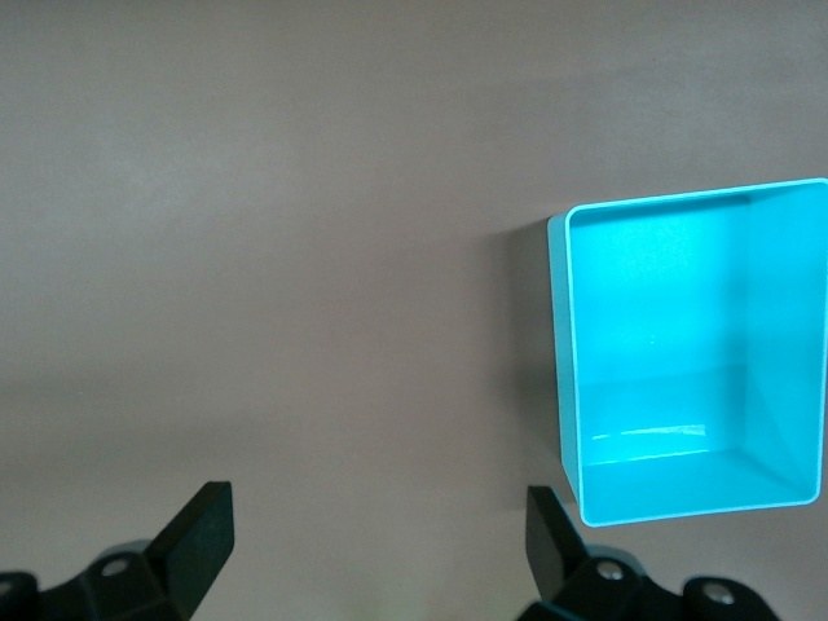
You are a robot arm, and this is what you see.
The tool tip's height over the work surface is 0.403 metres.
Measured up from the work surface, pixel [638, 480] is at 0.037 metres.
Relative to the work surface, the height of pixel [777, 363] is 0.029 metres.
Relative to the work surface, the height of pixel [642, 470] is 0.019 metres.
